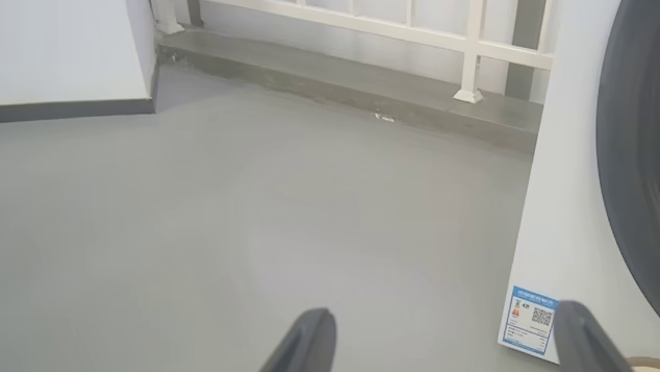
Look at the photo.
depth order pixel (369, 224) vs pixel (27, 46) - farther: Pixel (27, 46).
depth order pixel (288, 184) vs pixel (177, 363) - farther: Pixel (288, 184).
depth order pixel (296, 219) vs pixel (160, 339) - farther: Pixel (296, 219).
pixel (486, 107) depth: 141 centimetres.
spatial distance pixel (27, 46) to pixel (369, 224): 106 centimetres.
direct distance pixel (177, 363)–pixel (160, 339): 6 centimetres.
